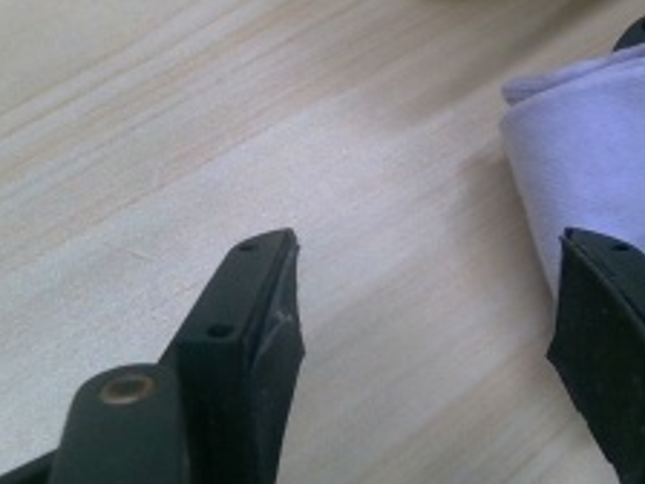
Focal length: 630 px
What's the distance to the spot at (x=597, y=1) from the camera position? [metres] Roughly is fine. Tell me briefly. Along the camera's viewing axis, the spot at (x=597, y=1) is 0.19 metres out.
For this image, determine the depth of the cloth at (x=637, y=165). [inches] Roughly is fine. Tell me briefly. The distance from the camera to the cloth at (x=637, y=165) is 5 inches.
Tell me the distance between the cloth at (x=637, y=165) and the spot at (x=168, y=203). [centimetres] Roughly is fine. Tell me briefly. Straight-line distance, the cloth at (x=637, y=165) to the spot at (x=168, y=203): 11 centimetres.
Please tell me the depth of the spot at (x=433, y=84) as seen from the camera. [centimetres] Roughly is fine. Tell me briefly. The spot at (x=433, y=84) is at a depth of 17 centimetres.
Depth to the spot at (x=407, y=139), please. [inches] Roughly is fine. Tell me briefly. The camera is separated from the spot at (x=407, y=139) by 6 inches.
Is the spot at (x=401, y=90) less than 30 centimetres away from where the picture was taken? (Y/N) Y
